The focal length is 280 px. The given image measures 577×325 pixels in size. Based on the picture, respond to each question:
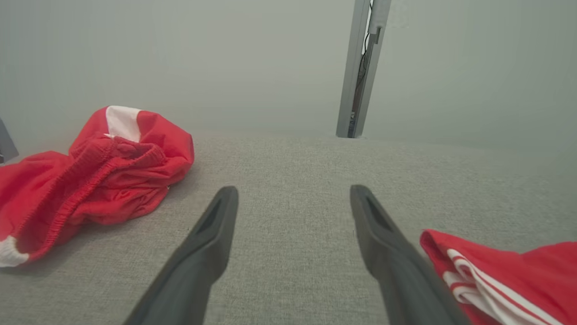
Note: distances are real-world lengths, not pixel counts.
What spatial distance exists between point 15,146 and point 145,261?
902 mm

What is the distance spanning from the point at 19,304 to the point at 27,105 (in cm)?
78.1

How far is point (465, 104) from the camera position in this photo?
0.669 m

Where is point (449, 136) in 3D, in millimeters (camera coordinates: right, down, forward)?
(417, -66, 713)

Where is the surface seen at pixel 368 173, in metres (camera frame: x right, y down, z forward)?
(0.095, 0.013, 0.330)

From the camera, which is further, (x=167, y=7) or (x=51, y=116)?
(x=51, y=116)

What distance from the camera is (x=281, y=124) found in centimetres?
72.2

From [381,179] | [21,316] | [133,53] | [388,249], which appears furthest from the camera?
[133,53]

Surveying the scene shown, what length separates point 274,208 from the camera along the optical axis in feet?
0.874

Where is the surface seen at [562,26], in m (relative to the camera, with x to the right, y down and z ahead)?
(0.588, -0.293, 0.566)

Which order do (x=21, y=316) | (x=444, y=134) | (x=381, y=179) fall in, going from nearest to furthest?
(x=21, y=316), (x=381, y=179), (x=444, y=134)

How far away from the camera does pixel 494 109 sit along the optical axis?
669 mm

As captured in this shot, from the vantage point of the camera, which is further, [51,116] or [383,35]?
[51,116]

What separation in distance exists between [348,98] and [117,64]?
0.545m

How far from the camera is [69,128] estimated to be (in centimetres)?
76.1

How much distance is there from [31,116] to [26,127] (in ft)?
0.155

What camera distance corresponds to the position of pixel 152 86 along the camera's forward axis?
2.270 feet

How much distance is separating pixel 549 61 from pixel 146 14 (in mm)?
894

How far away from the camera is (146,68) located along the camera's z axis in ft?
2.203

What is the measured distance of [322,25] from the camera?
1.978ft

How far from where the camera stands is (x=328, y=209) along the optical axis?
0.267 m

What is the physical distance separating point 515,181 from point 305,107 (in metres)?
0.462

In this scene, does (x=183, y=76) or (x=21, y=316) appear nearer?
(x=21, y=316)
